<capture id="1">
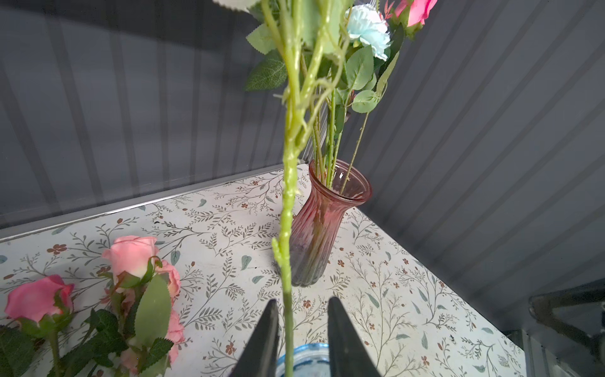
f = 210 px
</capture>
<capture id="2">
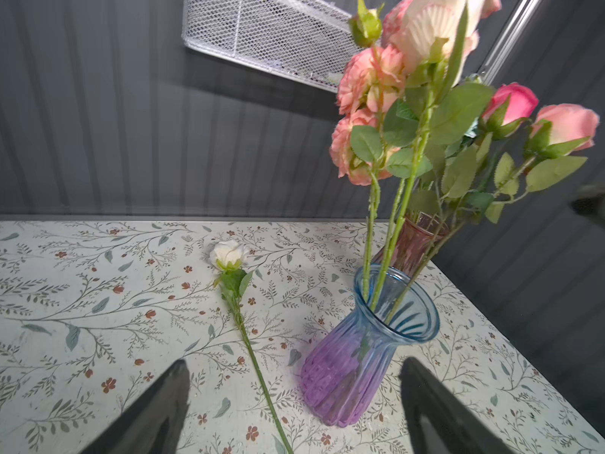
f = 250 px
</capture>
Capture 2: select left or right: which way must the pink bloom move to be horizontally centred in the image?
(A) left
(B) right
A

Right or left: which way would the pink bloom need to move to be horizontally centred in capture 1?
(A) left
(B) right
B

